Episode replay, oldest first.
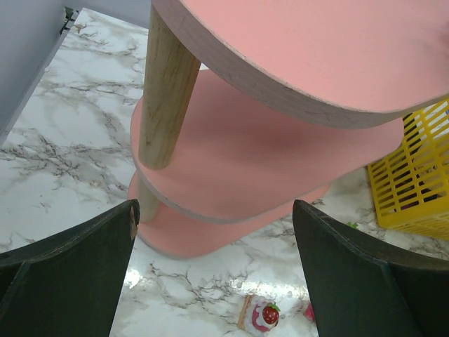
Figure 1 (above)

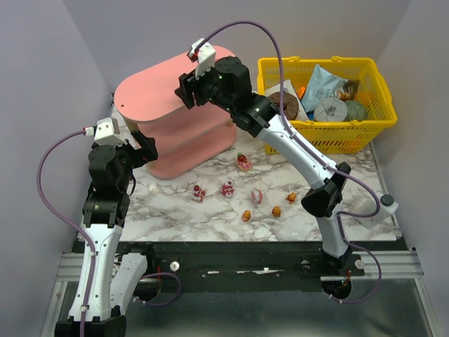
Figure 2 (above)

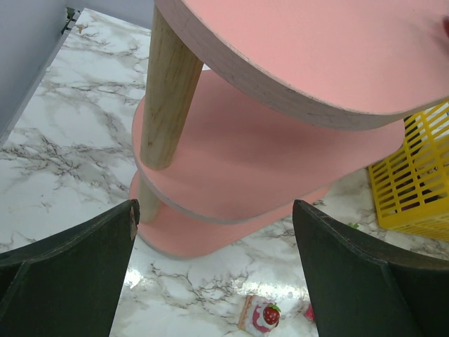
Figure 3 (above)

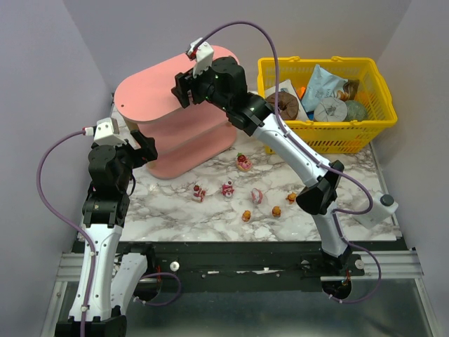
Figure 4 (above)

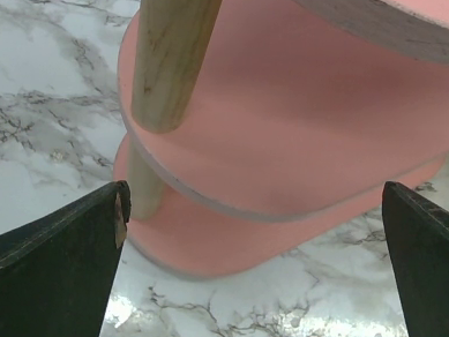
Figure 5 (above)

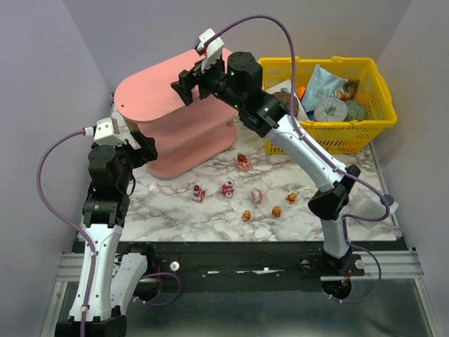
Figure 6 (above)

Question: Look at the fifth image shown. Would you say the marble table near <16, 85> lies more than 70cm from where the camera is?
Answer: no

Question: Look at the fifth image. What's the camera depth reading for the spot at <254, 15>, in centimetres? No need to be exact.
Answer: The camera is 30cm from the spot at <254, 15>.

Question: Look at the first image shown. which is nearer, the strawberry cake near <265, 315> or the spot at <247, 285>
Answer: The strawberry cake near <265, 315> is nearer the lens.

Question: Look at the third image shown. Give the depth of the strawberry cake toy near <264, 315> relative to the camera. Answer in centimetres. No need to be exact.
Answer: 35cm or so.

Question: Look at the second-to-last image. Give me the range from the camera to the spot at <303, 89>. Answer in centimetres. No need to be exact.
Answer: Somewhere near 29cm.

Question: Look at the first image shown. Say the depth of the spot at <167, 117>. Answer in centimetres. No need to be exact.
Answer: About 18cm.

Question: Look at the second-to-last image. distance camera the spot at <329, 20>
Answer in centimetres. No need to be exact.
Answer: 11cm.

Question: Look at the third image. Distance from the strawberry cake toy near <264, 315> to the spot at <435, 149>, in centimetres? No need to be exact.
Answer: 39cm or so.

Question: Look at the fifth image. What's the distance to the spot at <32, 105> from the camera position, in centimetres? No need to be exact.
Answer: It's 45cm away.

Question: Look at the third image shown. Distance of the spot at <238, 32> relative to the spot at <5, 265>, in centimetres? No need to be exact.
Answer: That's roughly 10cm.

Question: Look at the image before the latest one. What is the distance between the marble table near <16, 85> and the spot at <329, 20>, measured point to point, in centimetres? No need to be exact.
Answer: About 42cm apart.

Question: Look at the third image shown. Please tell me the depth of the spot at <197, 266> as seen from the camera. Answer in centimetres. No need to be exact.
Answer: 41cm from the camera.

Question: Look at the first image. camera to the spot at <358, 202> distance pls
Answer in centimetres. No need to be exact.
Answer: The depth is 57cm.

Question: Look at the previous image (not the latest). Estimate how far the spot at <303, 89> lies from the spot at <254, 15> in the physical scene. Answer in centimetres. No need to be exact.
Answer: Just about 6cm.

